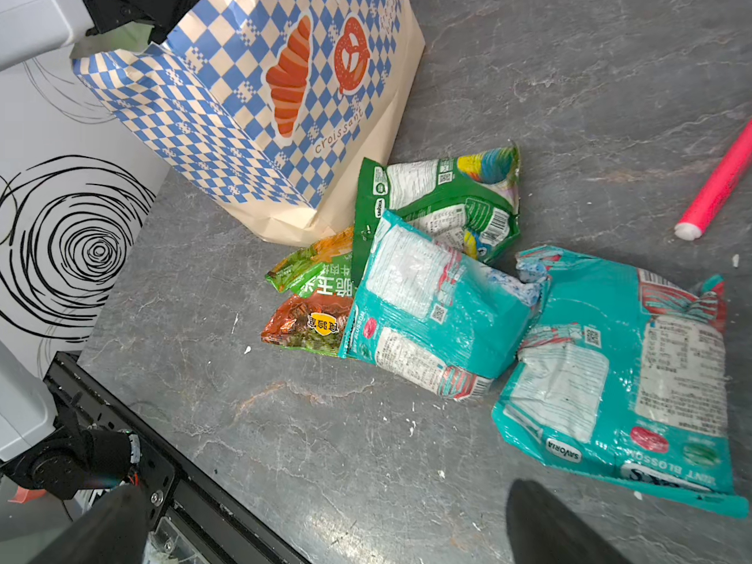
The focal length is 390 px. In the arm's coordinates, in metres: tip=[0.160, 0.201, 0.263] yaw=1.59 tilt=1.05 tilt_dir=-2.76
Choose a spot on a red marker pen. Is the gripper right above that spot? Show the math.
Red marker pen: at (724, 173)
Spot straight below the gripper: (501, 495)
Error right in the picture ≈ 0.191 m
Error up in the picture ≈ 0.189 m
Picture right, in the arm's axes = (cos(yaw), sin(yaw)) = (cos(1.59), sin(1.59)) = (-0.019, 1.000)
Picture up, in the arm's axes = (-sin(yaw), cos(yaw)) = (-1.000, -0.019)
Move = error right × picture right + error up × picture up = 0.191 × (-0.019, 1.000) + 0.189 × (-1.000, -0.019) = (-0.193, 0.187) m
New position = tip + move = (0.160, 0.201) + (-0.193, 0.187) = (-0.033, 0.388) m
Length of the move = √((-0.193)² + 0.187²) = 0.269 m
Lined up (within 0.02 m)? 0.269 ≥ 0.02, so no
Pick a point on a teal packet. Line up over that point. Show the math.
Teal packet: at (612, 401)
Spot straight below the gripper: (501, 495)
Error right in the picture ≈ 0.083 m
Error up in the picture ≈ 0.049 m
Picture right, in the arm's axes = (cos(yaw), sin(yaw)) = (cos(1.59), sin(1.59)) = (-0.019, 1.000)
Picture up, in the arm's axes = (-sin(yaw), cos(yaw)) = (-1.000, -0.019)
Move = error right × picture right + error up × picture up = 0.083 × (-0.019, 1.000) + 0.049 × (-1.000, -0.019) = (-0.051, 0.082) m
New position = tip + move = (0.160, 0.201) + (-0.051, 0.082) = (0.109, 0.283) m
Length of the move = √((-0.051)² + 0.082²) = 0.097 m
Lined up before moving (within 0.02 m)? 0.097 ≥ 0.02, so no
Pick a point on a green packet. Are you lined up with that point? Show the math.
Green packet: at (454, 197)
Spot straight below the gripper: (501, 495)
Error right in the picture ≈ 0.016 m (measured parallel to the ground, though from here the point appears left of the landing spot)
Error up in the picture ≈ 0.211 m
Picture right, in the arm's axes = (cos(yaw), sin(yaw)) = (cos(1.59), sin(1.59)) = (-0.019, 1.000)
Picture up, in the arm's axes = (-sin(yaw), cos(yaw)) = (-1.000, -0.019)
Move = error right × picture right + error up × picture up = 0.016 × (-0.019, 1.000) + 0.211 × (-1.000, -0.019) = (-0.211, 0.012) m
New position = tip + move = (0.160, 0.201) + (-0.211, 0.012) = (-0.051, 0.213) m
Length of the move = √((-0.211)² + 0.012²) = 0.211 m
Lined up (within 0.02 m)? 0.211 ≥ 0.02, so no
